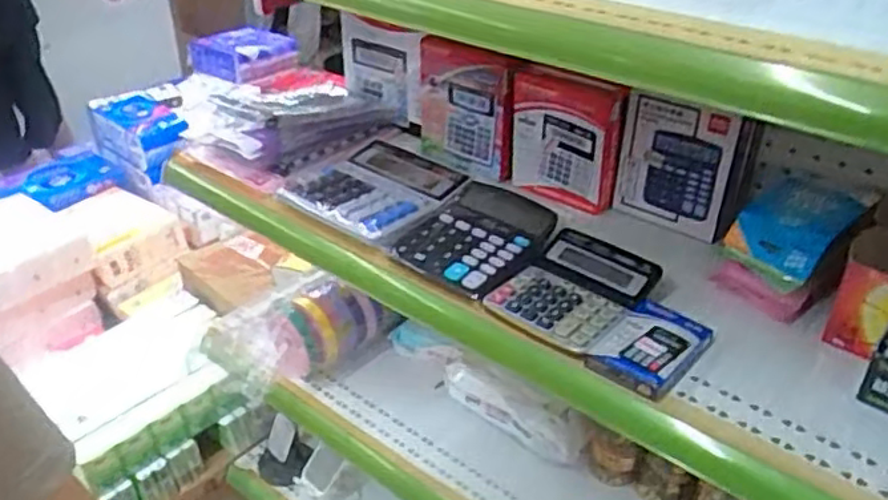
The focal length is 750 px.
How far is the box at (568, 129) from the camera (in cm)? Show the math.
Edges: (571, 73), (571, 207)
Actual size ≈ 15.0 cm
Apparent size = 207 - 73 = 134 px
Depth = focal length * actual size / apparent size = 750 * 15.0 / 134 = 84.0 cm
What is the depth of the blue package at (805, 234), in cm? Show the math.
Edges: (860, 188), (775, 283)
Actual size ≈ 12.2 cm
Apparent size = sqrt((860 - 775)^2 + (283 - 188)^2) = 127 px
Depth = focal length * actual size / apparent size = 750 * 12.2 / 127 = 72.0 cm
